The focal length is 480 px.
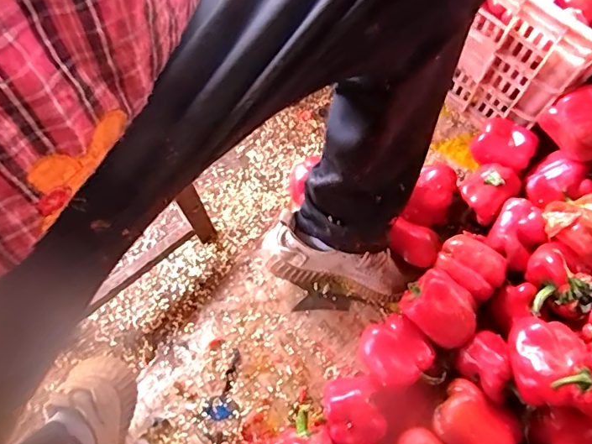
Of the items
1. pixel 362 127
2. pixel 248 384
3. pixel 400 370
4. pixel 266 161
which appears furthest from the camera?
pixel 266 161

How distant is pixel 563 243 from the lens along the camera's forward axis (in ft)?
2.093

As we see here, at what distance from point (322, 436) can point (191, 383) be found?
0.209 metres

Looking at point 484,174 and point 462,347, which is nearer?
point 462,347

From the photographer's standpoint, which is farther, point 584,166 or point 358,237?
point 584,166

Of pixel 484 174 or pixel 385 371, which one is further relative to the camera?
pixel 484 174

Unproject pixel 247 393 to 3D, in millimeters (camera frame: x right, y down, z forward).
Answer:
(-67, 240, 693)

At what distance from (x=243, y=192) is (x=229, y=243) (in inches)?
3.63

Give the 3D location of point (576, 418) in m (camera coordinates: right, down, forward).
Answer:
(0.348, 0.244, 0.579)

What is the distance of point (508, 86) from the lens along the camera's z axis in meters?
0.715

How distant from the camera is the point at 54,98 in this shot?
0.214 metres

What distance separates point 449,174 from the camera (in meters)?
0.743

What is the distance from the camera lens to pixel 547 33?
1.953ft

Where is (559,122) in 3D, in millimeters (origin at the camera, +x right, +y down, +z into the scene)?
(391, -147, 674)

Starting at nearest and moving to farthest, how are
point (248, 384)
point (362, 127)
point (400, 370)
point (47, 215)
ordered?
point (47, 215), point (362, 127), point (400, 370), point (248, 384)

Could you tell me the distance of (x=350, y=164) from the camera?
542mm

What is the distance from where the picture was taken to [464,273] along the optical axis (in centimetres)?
66.9

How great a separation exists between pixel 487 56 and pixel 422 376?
48.4 cm

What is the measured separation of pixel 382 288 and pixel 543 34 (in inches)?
16.12

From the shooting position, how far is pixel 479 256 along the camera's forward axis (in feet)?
2.207

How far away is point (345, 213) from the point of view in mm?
632

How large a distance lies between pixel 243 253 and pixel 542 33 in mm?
534

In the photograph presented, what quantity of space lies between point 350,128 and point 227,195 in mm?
326
